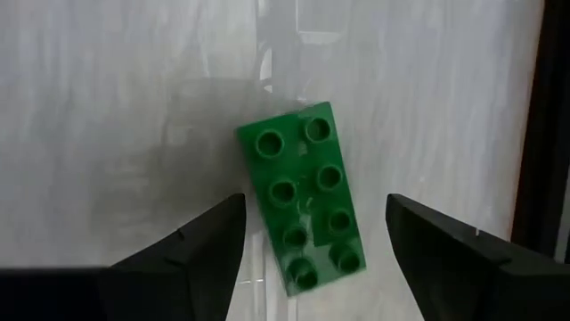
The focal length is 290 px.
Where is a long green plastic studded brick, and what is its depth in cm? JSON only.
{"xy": [303, 198], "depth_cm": 9.9}
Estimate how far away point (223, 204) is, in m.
0.09
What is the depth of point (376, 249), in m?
0.13
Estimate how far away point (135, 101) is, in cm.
10.3
